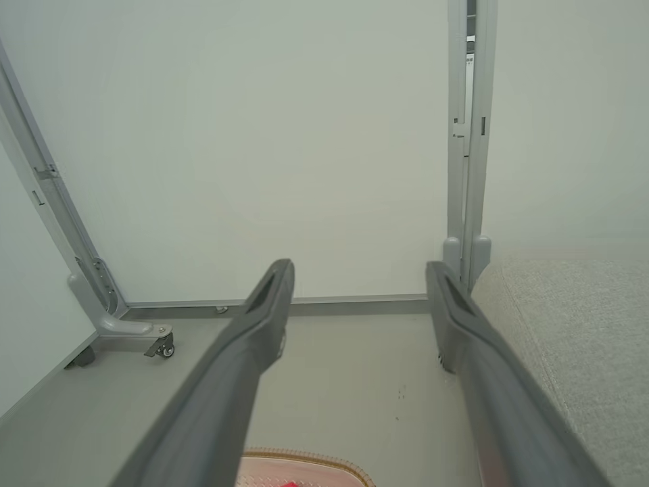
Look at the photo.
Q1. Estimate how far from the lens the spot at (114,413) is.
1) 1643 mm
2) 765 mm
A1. 2

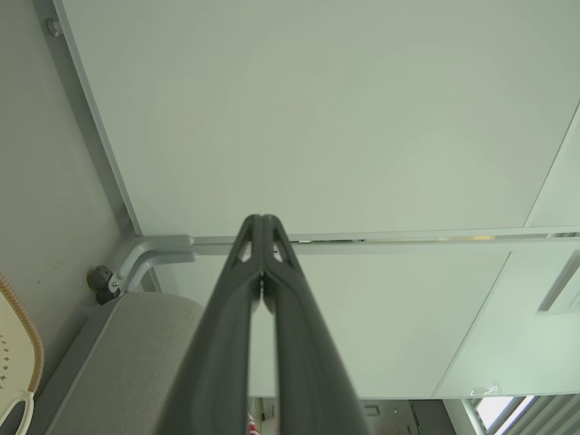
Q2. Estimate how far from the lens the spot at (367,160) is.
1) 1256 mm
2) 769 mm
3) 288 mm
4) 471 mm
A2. 2

